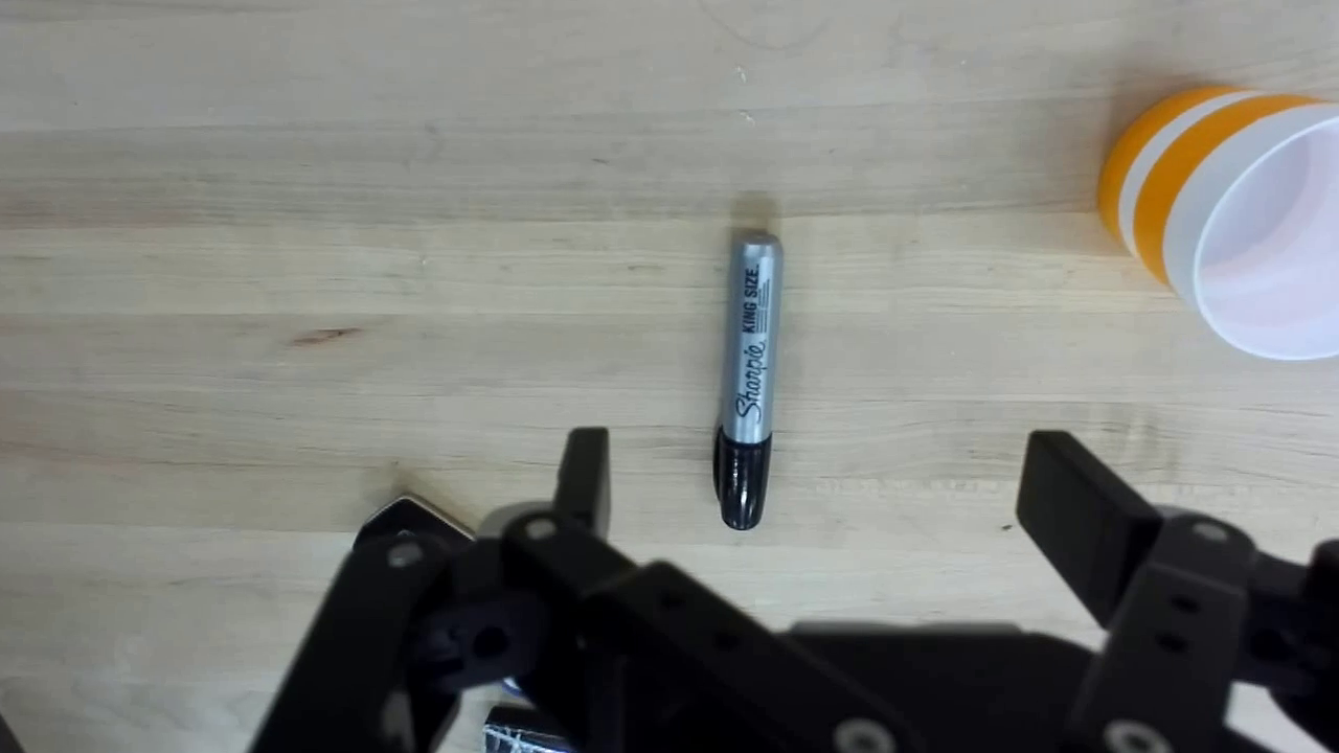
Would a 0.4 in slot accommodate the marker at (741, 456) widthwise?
no
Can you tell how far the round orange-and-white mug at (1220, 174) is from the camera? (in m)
Somewhere near 0.222 m.
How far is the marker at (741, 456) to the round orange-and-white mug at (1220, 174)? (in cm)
roughly 19.9 cm
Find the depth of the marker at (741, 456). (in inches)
About 13.5 in.
